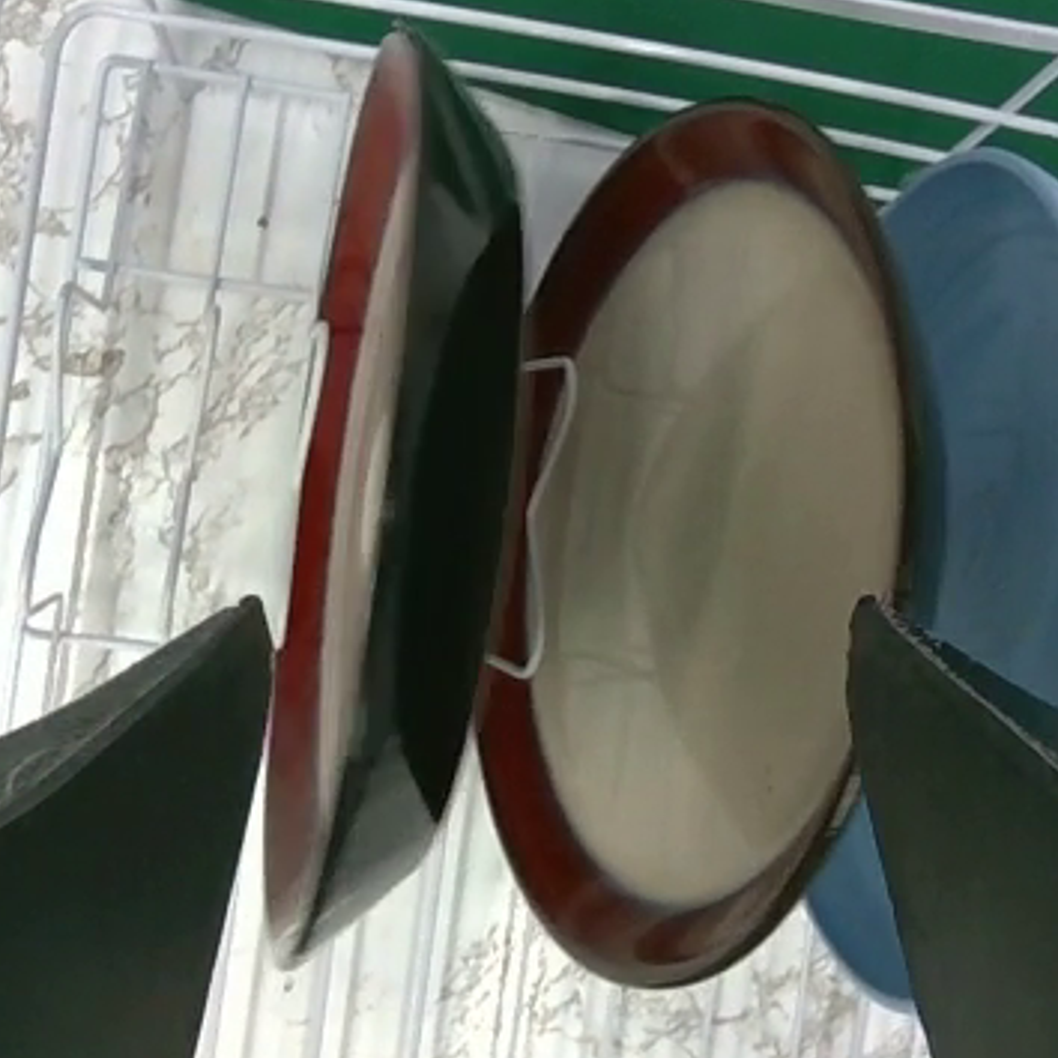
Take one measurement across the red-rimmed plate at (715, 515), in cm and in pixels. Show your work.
Physical size: about 18.4 cm
Opposite edges: (651, 984), (756, 105)
Size in pixels = sqrt((756 - 651)^2 + (984 - 105)^2) = 885 px
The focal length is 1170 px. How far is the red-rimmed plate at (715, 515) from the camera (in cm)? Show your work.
Distance from the camera = focal length * physical size / size in pixels = 1170 * 18.4 / 885 = 24.3 cm
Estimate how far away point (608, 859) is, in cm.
28.5
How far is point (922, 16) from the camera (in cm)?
28.7
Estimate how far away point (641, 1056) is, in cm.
38.3
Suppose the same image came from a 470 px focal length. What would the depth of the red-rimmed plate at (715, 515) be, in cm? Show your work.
Distance from the camera = focal length * physical size / size in pixels = 470 * 18.4 / 885 = 9.8 cm
